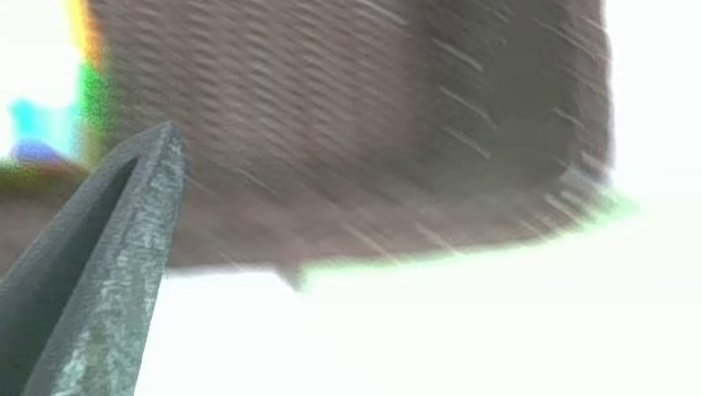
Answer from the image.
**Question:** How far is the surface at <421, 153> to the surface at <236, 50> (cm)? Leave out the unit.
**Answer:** 8.6

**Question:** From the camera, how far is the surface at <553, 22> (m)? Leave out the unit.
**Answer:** 0.272

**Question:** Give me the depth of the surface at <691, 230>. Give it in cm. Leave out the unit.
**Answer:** 35.9

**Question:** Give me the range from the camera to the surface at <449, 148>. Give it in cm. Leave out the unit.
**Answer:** 33.0

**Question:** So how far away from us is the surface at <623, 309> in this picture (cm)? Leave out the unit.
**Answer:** 34.8

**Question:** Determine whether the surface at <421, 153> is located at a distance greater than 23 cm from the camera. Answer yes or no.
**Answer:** Yes.

